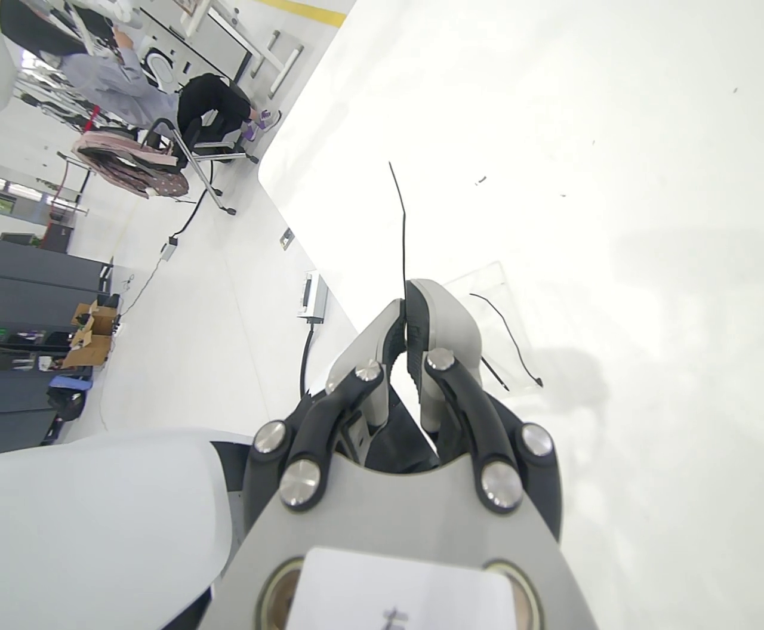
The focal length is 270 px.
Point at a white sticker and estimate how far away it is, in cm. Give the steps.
Pixel: (343, 589)
Edges: (297, 588), (511, 588)
Span in the image = 511 − 297 = 214 px
Real span ≈ 3.6 cm
Distance = focal length × real span / span in the image = 270 × 3.6 / 214 = 4.5 cm
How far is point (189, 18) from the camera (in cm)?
186.5
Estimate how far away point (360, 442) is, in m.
0.080
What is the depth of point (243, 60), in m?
2.593
